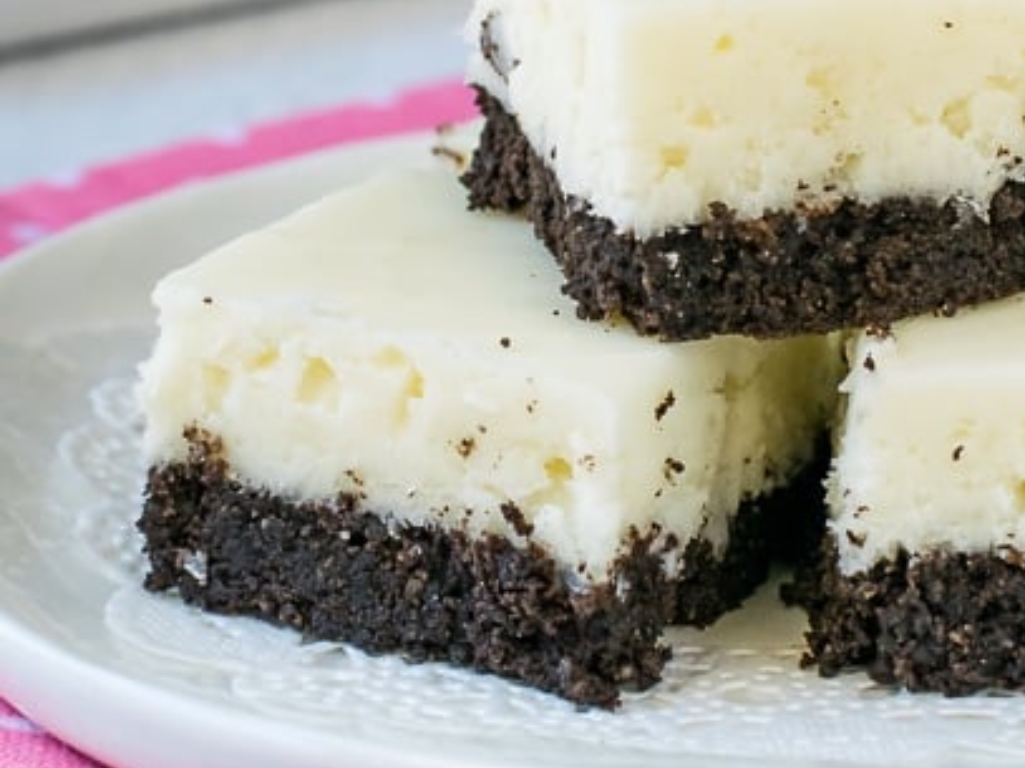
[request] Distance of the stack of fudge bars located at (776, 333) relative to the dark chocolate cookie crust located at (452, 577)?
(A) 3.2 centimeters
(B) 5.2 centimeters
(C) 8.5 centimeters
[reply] (A)
